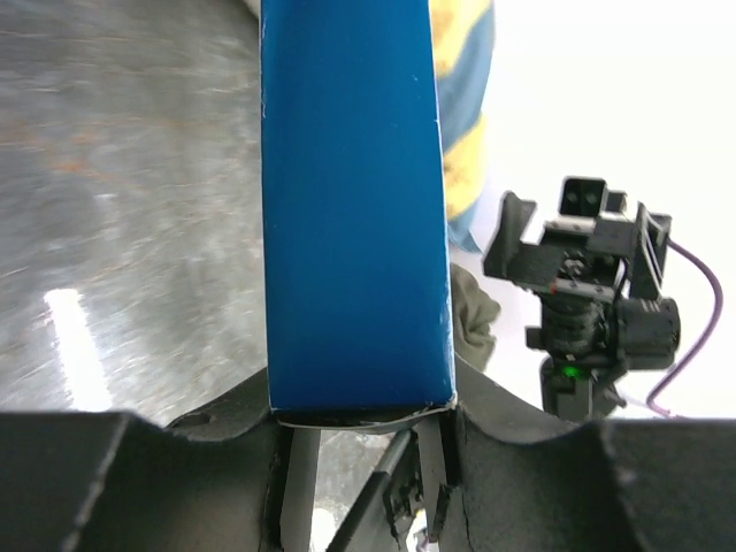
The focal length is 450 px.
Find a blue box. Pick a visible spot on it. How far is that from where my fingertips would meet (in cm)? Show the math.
Where the fingertips would meet: pixel (369, 334), depth ~ 14.9 cm
Blue box: pixel (359, 321), depth ~ 7.9 cm
Forward = object depth - fingertip depth = 7.9 - 14.9 = -7.0 cm
Right of the fingertips ~ -0.1 cm
Down from the fingertips ~ -1.1 cm
Total distance = sqrt(forward**2 + right**2 + down**2) = sqrt((-7.0)**2 + (-0.1)**2 + (-1.1)**2) = 7.1 cm
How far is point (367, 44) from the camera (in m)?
0.09
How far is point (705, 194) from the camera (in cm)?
69.0
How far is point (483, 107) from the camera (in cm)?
54.0
